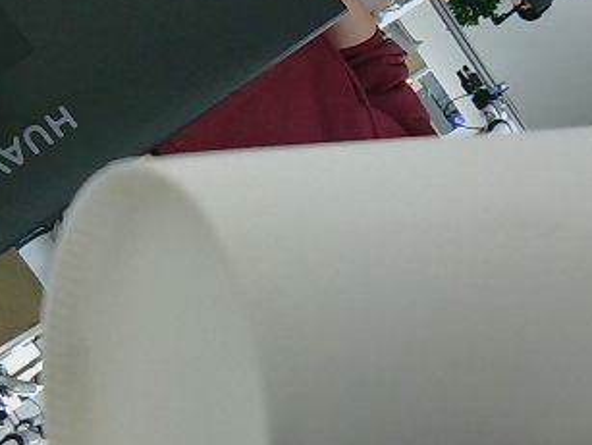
est. distance point 326,241 to point 188,386 (centimeters) = 2.2
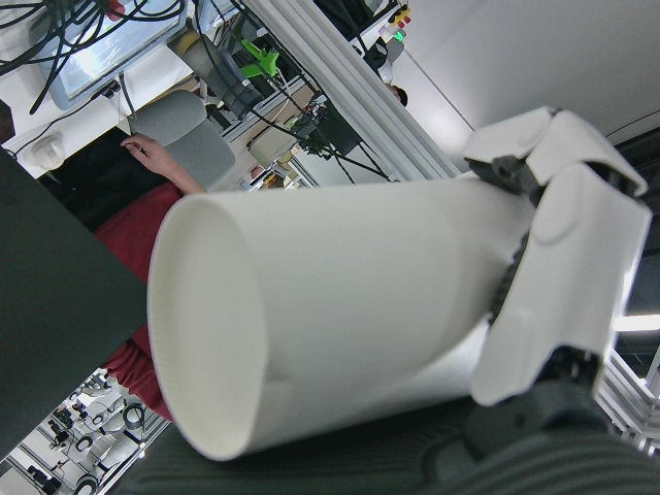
est. distance point 245,350 to point 509,185 (centimeters) = 7.5
